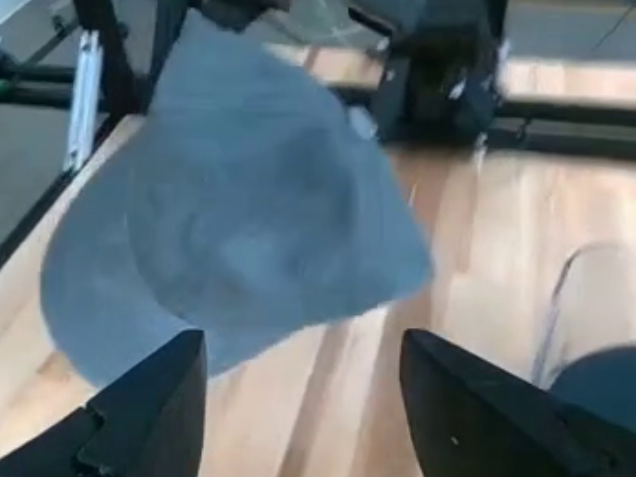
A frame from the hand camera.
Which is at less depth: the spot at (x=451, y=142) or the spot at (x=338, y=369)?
The spot at (x=338, y=369).
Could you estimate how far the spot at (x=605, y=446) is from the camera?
6.6 cm.
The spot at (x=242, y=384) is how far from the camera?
44.6 cm.
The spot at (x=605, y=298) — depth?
48.9 cm.
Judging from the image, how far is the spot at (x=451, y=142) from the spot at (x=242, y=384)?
33.9 cm.
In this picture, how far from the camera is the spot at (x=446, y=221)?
56.2 cm.
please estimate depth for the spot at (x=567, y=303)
48.8 cm.
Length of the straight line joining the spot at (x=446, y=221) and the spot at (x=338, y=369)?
18.8 cm.
